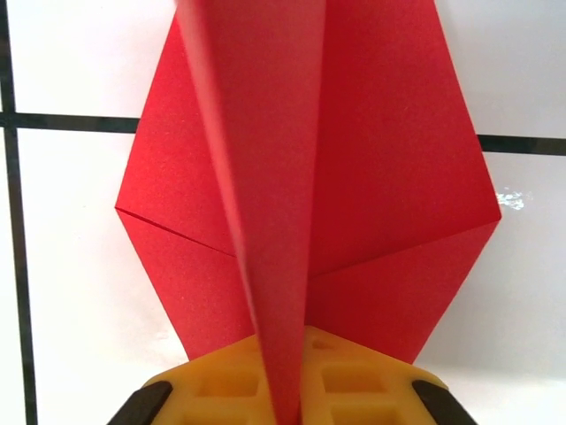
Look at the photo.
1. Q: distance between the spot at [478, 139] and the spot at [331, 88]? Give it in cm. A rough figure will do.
4 cm
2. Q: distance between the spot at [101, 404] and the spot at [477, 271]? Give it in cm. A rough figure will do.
11 cm
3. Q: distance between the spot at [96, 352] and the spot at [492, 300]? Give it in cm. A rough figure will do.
11 cm
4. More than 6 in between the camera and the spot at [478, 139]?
no
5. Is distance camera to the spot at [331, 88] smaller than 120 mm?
yes
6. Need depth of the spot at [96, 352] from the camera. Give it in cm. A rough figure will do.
10 cm
